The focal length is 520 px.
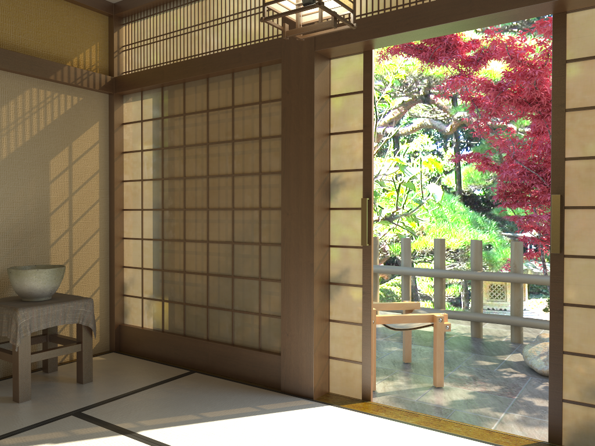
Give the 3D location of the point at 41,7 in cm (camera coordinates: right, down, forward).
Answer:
(-197, -166, 397)

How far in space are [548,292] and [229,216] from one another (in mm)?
6494

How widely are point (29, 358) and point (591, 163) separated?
3444mm

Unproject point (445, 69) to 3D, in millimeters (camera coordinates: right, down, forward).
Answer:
(2554, -2634, 8865)

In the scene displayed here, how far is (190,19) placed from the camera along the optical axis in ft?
13.2

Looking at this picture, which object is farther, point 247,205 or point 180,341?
point 180,341

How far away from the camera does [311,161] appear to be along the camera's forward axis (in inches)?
130

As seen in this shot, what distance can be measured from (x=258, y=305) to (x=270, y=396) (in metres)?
0.64

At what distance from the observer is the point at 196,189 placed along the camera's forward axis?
401cm

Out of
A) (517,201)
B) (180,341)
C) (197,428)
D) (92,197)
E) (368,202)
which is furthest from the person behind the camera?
(517,201)

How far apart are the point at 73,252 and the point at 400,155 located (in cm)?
626

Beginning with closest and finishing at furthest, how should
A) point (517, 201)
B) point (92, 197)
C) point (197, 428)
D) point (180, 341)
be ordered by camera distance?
point (197, 428) → point (180, 341) → point (92, 197) → point (517, 201)

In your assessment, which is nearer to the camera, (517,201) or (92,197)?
(92,197)

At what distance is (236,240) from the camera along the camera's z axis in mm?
3782

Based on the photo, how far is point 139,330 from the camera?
14.2 ft

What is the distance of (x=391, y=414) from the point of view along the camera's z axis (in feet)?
10.1

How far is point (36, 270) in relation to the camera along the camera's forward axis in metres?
3.39

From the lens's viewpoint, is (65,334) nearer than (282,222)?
No

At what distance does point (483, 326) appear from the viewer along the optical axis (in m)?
6.43

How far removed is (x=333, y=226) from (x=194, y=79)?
1.62 metres

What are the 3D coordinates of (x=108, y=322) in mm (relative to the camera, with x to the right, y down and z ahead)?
(-1645, 864, 4494)

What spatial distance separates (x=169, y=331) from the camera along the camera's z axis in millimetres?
4201

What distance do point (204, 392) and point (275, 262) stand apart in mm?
979
